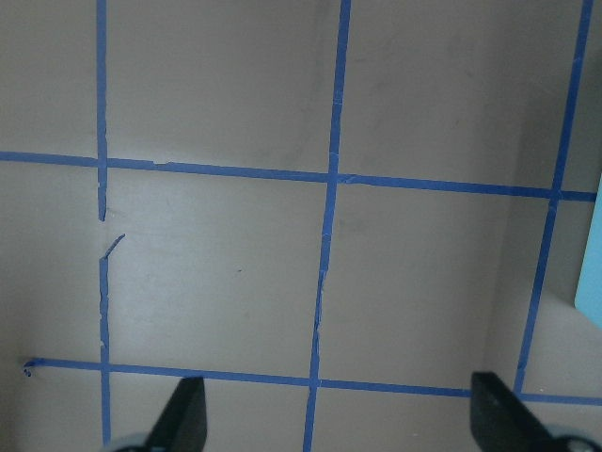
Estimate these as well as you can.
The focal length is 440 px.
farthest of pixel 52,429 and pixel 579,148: pixel 52,429
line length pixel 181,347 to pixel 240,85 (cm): 30.2
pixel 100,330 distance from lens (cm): 50.6
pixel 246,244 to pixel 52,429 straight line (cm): 34.1
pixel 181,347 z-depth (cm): 50.8
